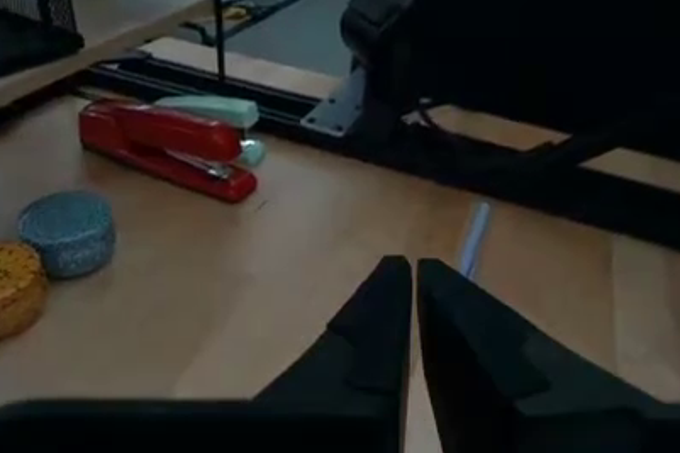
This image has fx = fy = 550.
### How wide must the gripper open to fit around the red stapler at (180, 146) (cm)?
6.3 cm

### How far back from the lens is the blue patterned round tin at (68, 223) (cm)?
38.7 cm

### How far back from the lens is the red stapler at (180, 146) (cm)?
49.4 cm

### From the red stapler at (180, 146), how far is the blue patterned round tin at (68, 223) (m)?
0.131 m

